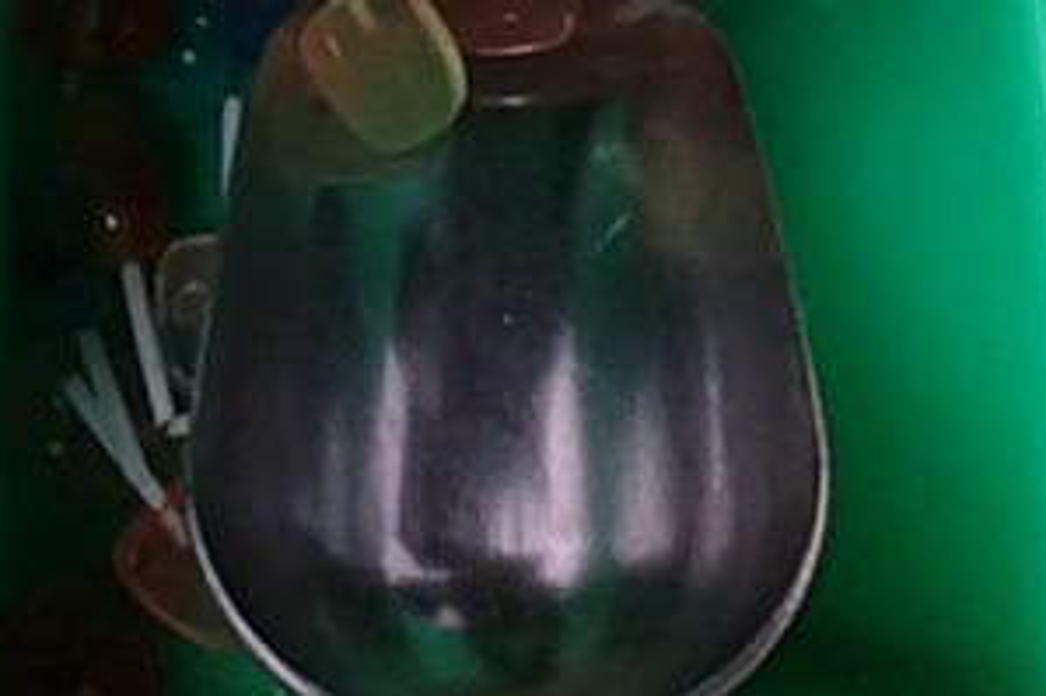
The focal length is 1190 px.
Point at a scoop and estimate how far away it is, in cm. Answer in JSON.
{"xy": [512, 484], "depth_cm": 10.0}
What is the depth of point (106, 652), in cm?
13.1
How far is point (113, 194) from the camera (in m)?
0.14
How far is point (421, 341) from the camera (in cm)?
10.6
